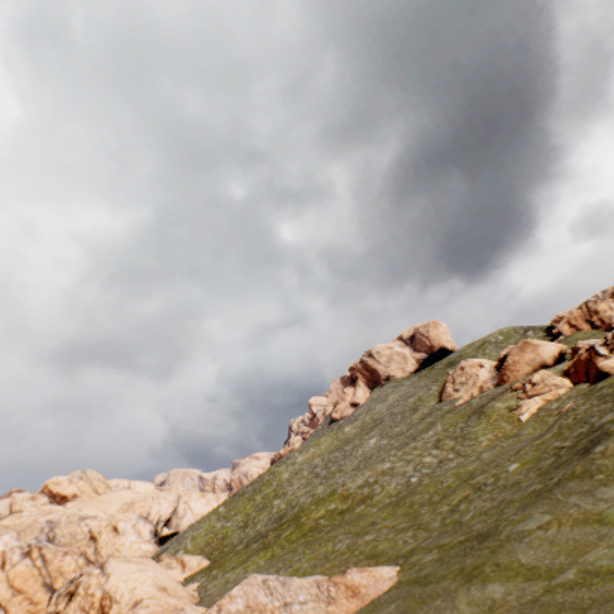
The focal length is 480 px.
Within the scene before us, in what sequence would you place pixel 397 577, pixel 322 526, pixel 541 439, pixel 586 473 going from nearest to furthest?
pixel 586 473 → pixel 397 577 → pixel 541 439 → pixel 322 526

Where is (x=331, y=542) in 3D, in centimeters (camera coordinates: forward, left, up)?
(3190, -150, -1618)

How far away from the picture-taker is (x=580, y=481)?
17.5 m

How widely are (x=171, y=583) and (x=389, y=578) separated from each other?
22.5 metres

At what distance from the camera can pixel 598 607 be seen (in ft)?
27.8

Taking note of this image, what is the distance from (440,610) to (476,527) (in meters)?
8.90

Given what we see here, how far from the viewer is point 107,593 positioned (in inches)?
1227

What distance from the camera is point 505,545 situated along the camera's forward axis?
14875 millimetres

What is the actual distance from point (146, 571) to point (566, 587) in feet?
106

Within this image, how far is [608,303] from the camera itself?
83.5 m

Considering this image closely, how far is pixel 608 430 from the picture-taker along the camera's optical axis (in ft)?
69.7

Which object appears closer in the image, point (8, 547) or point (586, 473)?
point (586, 473)

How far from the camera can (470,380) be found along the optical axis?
79471 mm

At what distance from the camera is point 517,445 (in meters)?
38.6

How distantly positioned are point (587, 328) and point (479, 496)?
223 ft

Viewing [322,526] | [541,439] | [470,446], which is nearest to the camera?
[541,439]

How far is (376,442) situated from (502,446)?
38557mm

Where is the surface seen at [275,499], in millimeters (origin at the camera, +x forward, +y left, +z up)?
(75837, 5402, -31550)

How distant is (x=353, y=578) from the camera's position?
64.9 ft

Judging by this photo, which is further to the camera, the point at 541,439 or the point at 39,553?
the point at 39,553

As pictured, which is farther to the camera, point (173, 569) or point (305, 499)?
point (305, 499)

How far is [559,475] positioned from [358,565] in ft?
38.7

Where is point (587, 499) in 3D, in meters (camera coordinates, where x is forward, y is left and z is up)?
(15.66, -8.81, -6.20)
